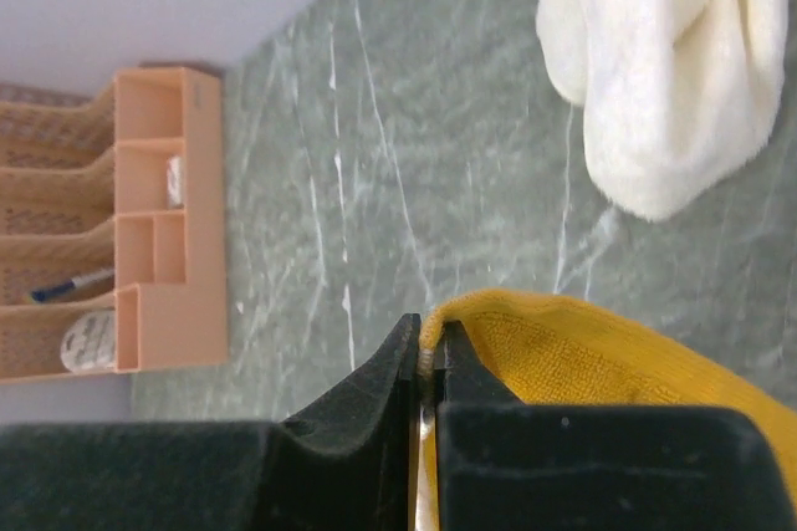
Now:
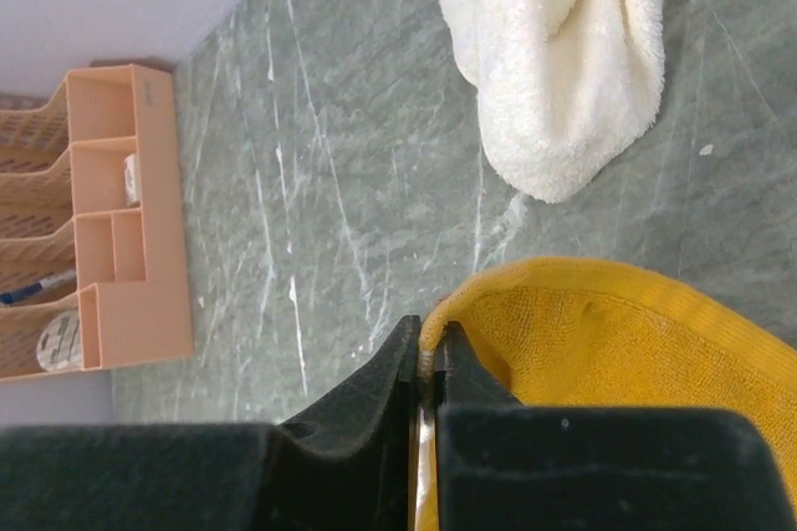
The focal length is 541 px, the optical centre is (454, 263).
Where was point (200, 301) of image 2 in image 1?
[239, 307]
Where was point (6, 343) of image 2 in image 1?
[30, 342]
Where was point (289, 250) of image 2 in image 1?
[344, 259]
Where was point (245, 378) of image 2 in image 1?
[287, 387]
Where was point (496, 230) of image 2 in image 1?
[583, 246]
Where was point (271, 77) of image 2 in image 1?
[333, 86]
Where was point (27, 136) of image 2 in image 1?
[66, 134]
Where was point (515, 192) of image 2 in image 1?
[606, 208]
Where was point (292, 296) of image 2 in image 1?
[346, 305]
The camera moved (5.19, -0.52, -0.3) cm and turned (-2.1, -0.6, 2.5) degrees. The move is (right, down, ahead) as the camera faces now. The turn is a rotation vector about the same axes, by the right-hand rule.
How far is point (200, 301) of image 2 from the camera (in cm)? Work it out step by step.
Same point in image 1: (239, 307)
Lens distortion: small
With the camera's turn undone = (239, 307) rotated by (2.1, 0.6, -2.5) degrees = (248, 296)
Shift in x = 248 - 200 = 48 px
Pixels from centre = 248 - 454 = -206 px
Depth = (focal length * move right - pixels from centre * move ahead) / shift = (541 * 5.19 - (-206) * (-0.3)) / 48 = (2807.79 - 61.8) / 48 = 2745.99 / 48 = 57.2 cm
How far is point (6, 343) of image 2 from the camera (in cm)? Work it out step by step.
Same point in image 1: (30, 342)
Lens distortion: small
With the camera's turn undone = (30, 342) rotated by (2.1, 0.6, -2.5) degrees = (45, 339)
Shift in x = 45 - 6 = 39 px
Pixels from centre = 45 - 454 = -409 px
Depth = (focal length * move right - pixels from centre * move ahead) / shift = (541 * 5.19 - (-409) * (-0.3)) / 39 = (2807.79 - 122.7) / 39 = 2685.09 / 39 = 68.8 cm
